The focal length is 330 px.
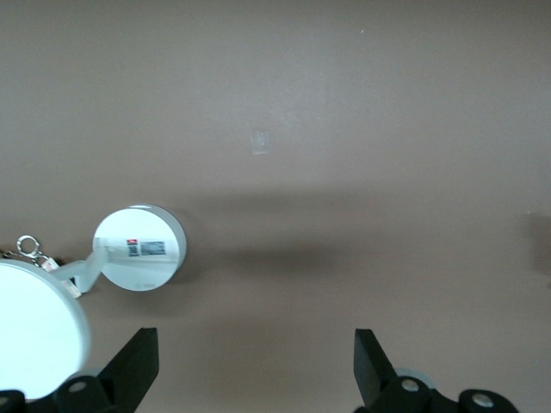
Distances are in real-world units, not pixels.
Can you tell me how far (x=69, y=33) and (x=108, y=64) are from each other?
0.198ft

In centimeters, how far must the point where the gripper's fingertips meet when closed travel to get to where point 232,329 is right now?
37.3

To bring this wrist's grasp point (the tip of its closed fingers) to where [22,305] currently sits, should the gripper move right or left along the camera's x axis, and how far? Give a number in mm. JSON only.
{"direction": "left", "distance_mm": 180}

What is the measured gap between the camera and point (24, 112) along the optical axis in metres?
0.451

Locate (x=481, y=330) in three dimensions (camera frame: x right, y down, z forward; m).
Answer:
(0.313, 0.186, 0.509)

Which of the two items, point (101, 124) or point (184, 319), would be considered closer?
point (101, 124)

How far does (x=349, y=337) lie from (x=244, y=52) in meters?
0.439

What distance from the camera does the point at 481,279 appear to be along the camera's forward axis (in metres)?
0.493

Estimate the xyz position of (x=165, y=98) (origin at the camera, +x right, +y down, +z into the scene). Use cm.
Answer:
(-15.1, -15.0, 44.6)

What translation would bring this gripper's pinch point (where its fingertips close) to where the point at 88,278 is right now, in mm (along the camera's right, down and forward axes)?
(-212, 17, 223)

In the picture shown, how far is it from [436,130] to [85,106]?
1.566 feet

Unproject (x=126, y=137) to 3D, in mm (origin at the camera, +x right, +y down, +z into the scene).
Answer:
(-209, -100, 456)

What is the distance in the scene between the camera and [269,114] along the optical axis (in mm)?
449

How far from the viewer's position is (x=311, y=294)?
49.9cm

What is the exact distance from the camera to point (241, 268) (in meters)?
0.492

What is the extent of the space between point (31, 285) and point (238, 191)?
0.272 meters

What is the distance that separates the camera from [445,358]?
518mm

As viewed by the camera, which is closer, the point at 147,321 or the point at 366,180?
the point at 366,180

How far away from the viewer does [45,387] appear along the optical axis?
0.861 ft

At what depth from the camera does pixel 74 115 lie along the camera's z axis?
1.480 feet

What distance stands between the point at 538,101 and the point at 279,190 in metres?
0.368

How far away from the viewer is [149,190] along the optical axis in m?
0.470

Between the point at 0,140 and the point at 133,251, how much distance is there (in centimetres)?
24.0

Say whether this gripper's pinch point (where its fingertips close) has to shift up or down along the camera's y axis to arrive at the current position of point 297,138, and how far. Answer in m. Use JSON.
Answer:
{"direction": "up", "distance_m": 0.159}

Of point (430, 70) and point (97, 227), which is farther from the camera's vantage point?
point (97, 227)
